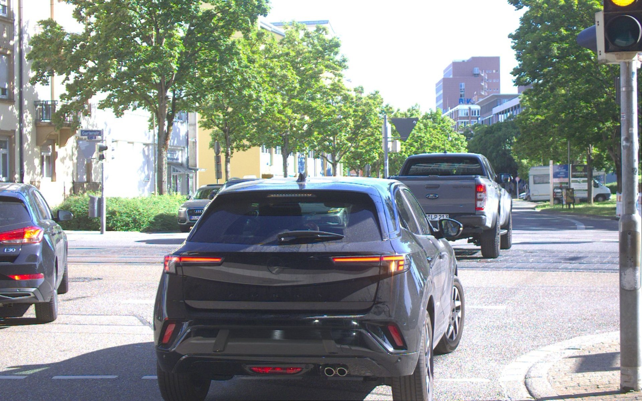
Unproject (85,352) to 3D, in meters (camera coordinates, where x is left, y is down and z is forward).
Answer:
(2.09, 1.39, 10.28)

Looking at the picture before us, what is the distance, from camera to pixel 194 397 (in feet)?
24.1

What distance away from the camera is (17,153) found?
160 ft

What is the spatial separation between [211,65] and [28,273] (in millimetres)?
36024

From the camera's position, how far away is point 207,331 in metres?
7.05

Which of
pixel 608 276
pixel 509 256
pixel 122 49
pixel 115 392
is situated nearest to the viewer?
pixel 115 392

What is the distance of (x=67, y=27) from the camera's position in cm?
4434

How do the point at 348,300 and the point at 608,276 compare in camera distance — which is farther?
the point at 608,276

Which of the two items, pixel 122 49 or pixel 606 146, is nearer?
pixel 122 49

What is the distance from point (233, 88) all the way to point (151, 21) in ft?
15.0

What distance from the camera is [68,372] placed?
30.2 ft

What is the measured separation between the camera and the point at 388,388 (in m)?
6.75

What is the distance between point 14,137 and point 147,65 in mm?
8737

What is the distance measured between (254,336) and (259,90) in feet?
140

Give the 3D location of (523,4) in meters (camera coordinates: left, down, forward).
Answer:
(-10.96, -10.22, 61.26)

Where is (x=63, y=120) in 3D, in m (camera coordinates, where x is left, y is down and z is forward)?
(11.69, -3.46, 52.35)

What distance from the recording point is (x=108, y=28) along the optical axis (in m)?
46.4

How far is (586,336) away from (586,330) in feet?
1.26

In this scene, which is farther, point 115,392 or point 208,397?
point 115,392

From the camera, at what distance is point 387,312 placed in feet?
22.1

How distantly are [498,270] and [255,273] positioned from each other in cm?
1069

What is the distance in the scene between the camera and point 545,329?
11489mm

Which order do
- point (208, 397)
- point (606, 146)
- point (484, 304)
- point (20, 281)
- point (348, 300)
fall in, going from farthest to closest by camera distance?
point (606, 146)
point (484, 304)
point (20, 281)
point (208, 397)
point (348, 300)
